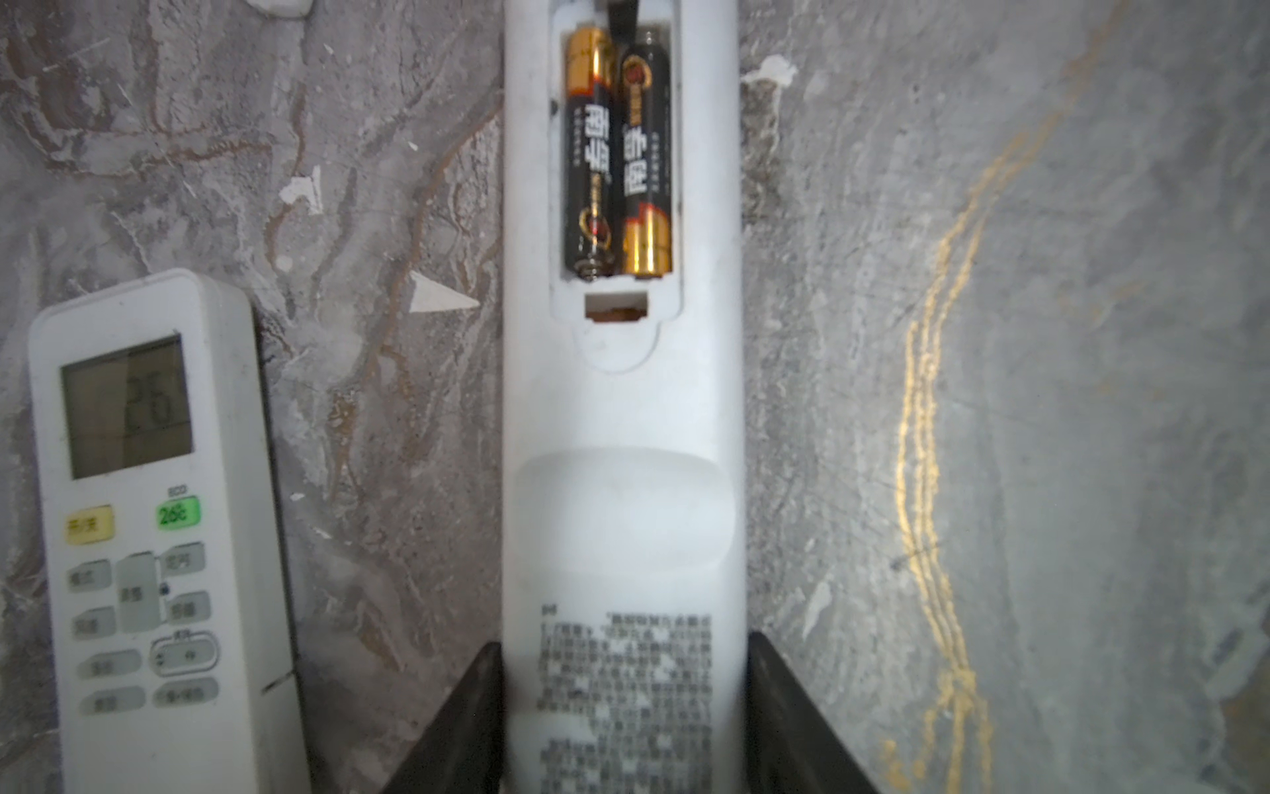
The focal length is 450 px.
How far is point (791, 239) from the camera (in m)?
0.099
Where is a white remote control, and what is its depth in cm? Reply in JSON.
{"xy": [178, 701], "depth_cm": 10.1}
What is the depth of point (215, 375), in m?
0.104
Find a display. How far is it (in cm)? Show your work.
Position in the image: (126, 390)
Edge pixels: (115, 352), (138, 464)
Apparent size = √((138 − 115)² + (464 − 352)²) = 114 px
Real size ≈ 2.7 cm
Distance from the camera = focal length × real size / apparent size = 450 × 2.7 / 114 = 10.7 cm
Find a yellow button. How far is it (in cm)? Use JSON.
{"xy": [99, 525], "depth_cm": 10.6}
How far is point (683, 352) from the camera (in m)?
0.083
